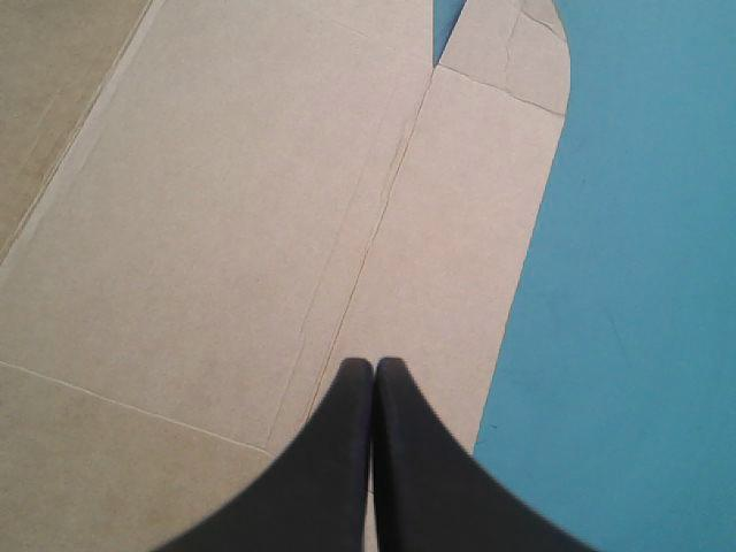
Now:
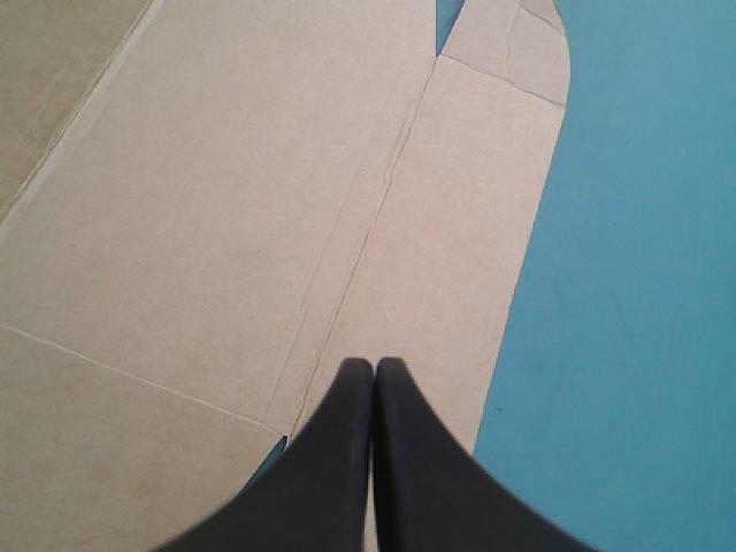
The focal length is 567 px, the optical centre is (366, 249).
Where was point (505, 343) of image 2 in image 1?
[501, 362]
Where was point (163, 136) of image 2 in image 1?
[159, 164]
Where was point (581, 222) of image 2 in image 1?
[578, 236]
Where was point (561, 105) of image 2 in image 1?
[561, 114]
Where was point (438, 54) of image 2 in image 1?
[436, 65]
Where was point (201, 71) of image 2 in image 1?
[194, 94]
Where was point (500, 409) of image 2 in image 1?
[496, 429]
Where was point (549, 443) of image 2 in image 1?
[543, 460]
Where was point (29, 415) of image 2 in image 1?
[41, 451]
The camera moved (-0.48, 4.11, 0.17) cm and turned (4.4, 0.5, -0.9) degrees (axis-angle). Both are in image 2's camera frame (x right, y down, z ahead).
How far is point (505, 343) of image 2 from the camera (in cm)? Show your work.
Same point in image 1: (501, 362)
Lens distortion: small
With the camera's turn undone = (501, 362) rotated by (-4.4, -0.5, 0.9) degrees = (496, 410)
Shift in y = 410 - 343 = 67 px
Pixels from centre = 410 - 249 = 161 px
Depth = (focal length * move down - pixels from centre * move ahead) / shift = (567 * 4.11 - 161 * 0.17) / 67 = (2330.37 - 27.37) / 67 = 2303 / 67 = 34.4 cm
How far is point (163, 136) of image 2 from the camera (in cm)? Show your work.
Same point in image 1: (159, 164)
Lens distortion: small
With the camera's turn undone = (159, 164) rotated by (-4.4, -0.5, 0.9) degrees = (156, 205)
Shift in y = 205 - 136 = 69 px
Pixels from centre = 205 - 249 = -44 px
Depth = (focal length * move down - pixels from centre * move ahead) / shift = (567 * 4.11 - (-44) * 0.17) / 69 = (2330.37 - (-7.48)) / 69 = 2337.85 / 69 = 33.9 cm
